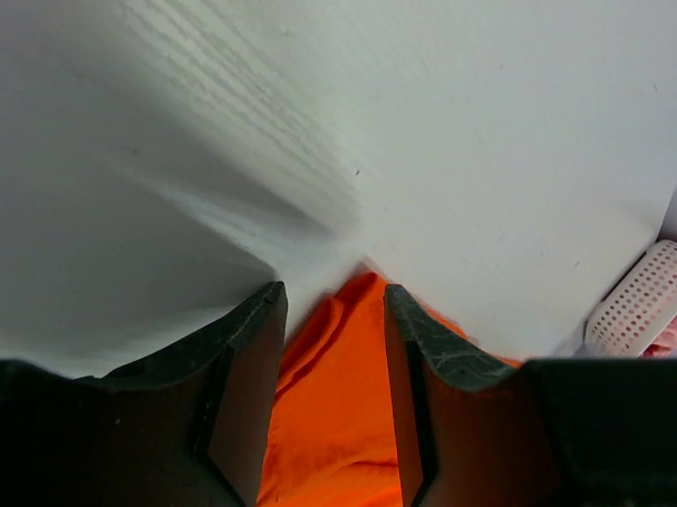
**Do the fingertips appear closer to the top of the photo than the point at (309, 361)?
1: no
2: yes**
2

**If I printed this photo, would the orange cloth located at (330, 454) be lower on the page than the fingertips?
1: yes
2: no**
1

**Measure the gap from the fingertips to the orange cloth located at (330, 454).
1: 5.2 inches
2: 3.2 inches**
1

